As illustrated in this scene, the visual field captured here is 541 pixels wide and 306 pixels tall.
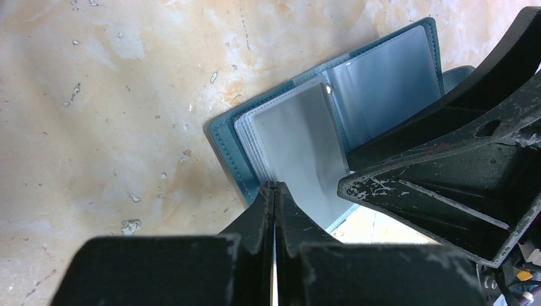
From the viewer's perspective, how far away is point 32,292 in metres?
0.115

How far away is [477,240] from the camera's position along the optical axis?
0.430ft

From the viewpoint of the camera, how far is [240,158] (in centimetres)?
14.8

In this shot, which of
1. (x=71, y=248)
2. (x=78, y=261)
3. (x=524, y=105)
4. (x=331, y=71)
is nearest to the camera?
(x=78, y=261)

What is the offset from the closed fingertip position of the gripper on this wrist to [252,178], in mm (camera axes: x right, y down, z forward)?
(-12, -5, 3)

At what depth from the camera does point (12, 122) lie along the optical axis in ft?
0.351

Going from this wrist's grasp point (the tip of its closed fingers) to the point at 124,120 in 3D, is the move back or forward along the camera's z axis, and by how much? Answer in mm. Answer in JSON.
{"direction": "back", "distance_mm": 24}

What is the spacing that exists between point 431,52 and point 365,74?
0.048 m

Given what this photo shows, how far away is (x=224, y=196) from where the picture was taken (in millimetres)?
152

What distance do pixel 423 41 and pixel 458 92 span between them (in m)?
0.043

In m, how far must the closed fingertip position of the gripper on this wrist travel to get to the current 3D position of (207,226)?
0.042

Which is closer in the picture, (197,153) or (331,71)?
(197,153)

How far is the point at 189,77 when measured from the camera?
0.451 feet

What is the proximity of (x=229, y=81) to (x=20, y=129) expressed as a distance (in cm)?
9.1

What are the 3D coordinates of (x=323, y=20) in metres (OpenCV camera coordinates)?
(0.030, -0.084, 0.173)

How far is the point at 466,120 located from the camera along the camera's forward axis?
147mm

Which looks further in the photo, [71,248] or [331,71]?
[331,71]

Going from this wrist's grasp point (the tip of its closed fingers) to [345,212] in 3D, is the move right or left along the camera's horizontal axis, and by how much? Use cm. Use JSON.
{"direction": "right", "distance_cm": 4.8}

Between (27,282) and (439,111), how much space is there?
21.2 centimetres

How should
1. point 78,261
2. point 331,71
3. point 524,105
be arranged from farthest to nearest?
point 331,71 > point 524,105 > point 78,261

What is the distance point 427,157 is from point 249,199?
93mm

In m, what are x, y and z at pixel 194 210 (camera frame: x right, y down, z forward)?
(-0.042, 0.030, 0.145)

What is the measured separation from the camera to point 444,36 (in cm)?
23.4

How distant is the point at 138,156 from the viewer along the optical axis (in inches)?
5.09

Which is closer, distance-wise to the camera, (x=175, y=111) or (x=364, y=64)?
(x=175, y=111)

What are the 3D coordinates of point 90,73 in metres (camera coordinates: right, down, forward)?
(-0.079, -0.034, 0.118)
